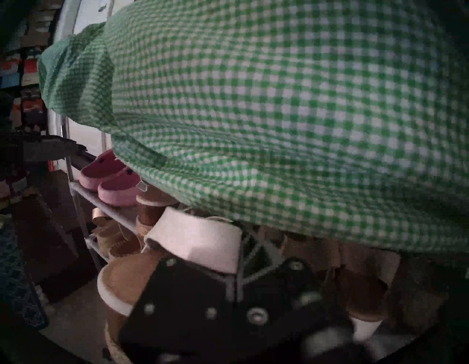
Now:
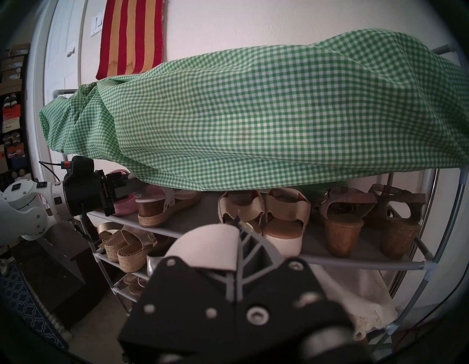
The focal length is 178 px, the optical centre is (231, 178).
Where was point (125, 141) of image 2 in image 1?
[119, 101]
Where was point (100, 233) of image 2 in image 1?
[94, 217]
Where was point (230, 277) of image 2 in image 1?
on the gripper
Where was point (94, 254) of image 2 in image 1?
[86, 239]
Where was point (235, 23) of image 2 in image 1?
out of view
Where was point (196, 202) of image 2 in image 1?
hidden
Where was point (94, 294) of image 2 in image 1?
[86, 271]
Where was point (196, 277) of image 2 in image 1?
on the gripper
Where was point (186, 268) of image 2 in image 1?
on the gripper
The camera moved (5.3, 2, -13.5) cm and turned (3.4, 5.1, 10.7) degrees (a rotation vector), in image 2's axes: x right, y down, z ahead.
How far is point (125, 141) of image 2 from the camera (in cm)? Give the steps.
In image 1: (119, 101)
Lens distortion: too large to triangulate
Depth by eye ~ 26.3 cm
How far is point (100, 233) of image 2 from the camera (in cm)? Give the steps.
In image 1: (94, 217)
Lens distortion: too large to triangulate
Depth by eye ~ 50.2 cm
